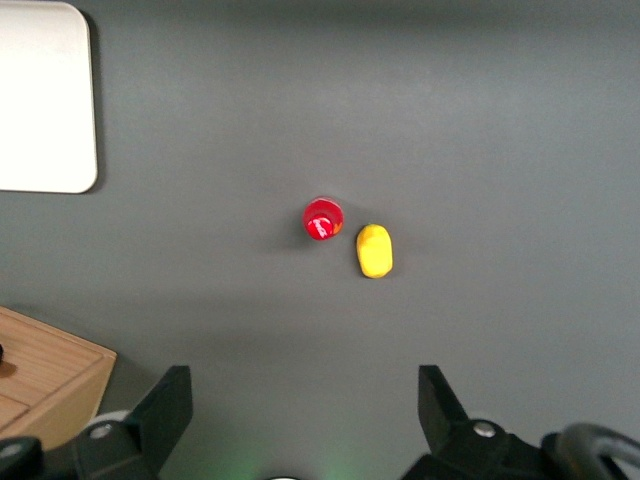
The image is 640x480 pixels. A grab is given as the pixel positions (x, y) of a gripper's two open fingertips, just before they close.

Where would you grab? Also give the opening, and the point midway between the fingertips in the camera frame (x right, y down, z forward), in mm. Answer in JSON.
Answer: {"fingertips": [[350, 253], [396, 245]], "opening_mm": 69, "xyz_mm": [74, 14, 585]}

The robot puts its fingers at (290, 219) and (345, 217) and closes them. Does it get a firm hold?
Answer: Yes

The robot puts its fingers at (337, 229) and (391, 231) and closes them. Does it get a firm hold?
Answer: No

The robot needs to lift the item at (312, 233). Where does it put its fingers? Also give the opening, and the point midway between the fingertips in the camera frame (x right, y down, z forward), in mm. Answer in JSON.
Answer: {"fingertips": [[295, 214], [341, 222]], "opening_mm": 53, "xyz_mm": [-7, -24, 435]}

